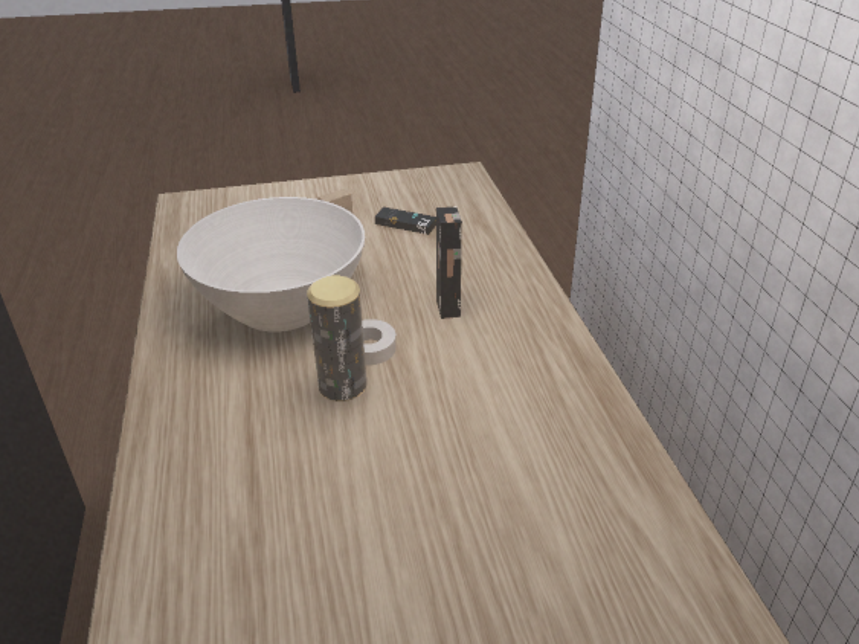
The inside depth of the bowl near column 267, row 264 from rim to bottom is 9.4 cm.
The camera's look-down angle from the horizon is 37°.
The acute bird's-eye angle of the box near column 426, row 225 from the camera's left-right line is 22°.
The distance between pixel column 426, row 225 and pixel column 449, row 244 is 23.1 cm.
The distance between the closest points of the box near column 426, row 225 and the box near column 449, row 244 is 16.9 cm.
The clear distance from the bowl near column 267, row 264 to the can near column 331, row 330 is 4.4 cm.
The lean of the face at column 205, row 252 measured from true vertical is 26°.
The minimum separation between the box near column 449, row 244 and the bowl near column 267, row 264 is 8.6 cm.
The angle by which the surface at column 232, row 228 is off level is 67°.
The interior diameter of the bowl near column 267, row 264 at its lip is 21.4 cm.
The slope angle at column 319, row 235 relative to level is 61°.
